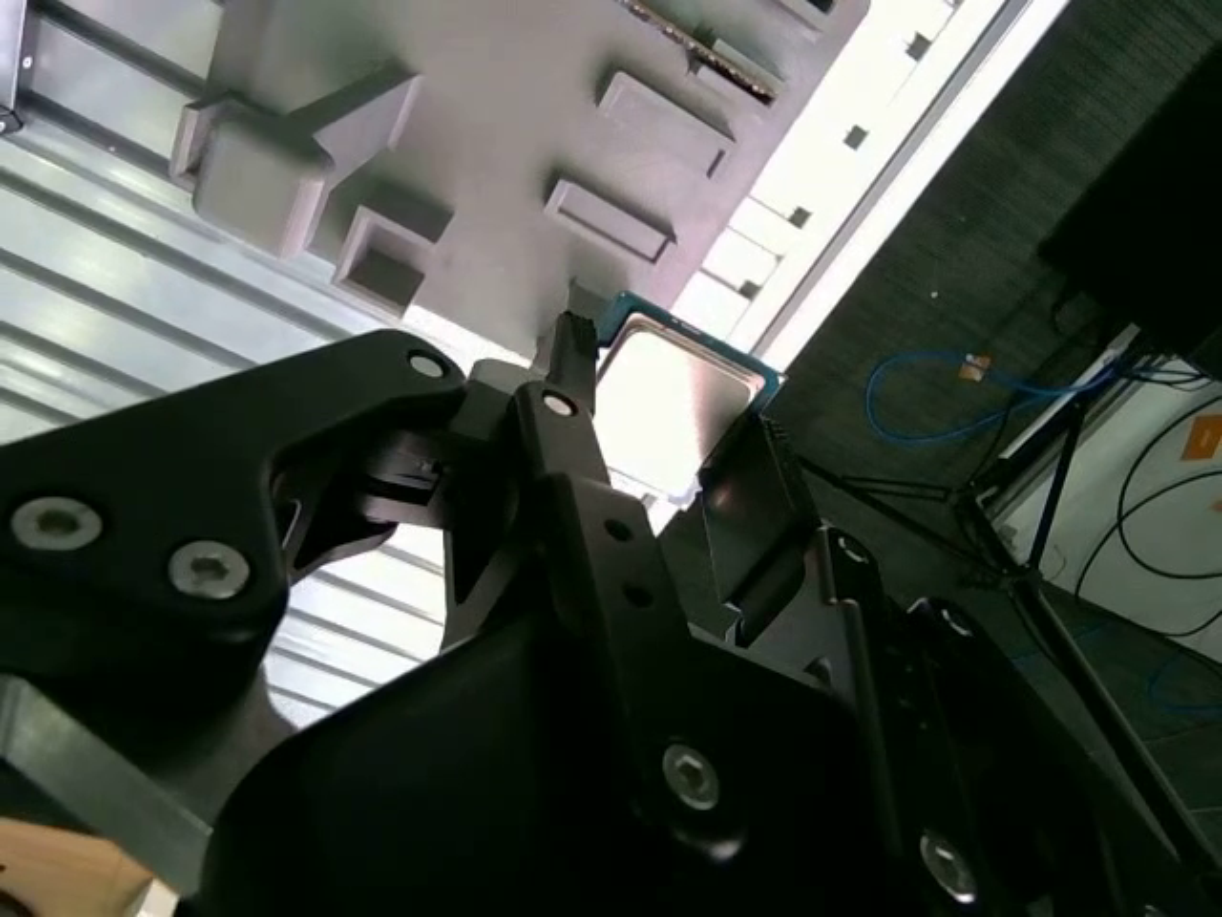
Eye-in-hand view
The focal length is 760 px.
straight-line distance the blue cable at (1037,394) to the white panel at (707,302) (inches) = 45.8
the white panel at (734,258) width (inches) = 1.2
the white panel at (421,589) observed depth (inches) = 18.5
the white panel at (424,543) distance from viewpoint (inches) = 17.7
